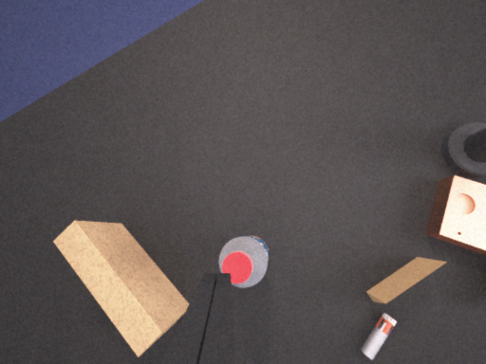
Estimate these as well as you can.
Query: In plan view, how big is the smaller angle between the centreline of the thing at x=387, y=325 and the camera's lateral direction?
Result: 53°
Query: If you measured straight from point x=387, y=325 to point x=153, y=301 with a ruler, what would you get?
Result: 335mm
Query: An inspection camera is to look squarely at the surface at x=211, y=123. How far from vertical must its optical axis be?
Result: 0°
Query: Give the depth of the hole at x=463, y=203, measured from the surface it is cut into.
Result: 5mm
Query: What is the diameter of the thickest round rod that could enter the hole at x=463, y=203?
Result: 31mm
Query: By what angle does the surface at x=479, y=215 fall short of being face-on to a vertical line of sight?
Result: 0°
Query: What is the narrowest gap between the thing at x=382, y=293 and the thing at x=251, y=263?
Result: 159mm
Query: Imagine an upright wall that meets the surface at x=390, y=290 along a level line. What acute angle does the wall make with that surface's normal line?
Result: 90°
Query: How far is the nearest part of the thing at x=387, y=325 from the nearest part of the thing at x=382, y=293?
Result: 19mm
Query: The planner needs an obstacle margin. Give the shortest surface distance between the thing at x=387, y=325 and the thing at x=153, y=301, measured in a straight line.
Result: 266mm
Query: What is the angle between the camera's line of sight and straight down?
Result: 13°
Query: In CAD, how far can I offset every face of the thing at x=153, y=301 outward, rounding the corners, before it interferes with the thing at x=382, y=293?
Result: 281mm
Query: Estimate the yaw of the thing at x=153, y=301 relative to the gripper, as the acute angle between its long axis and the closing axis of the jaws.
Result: 45°
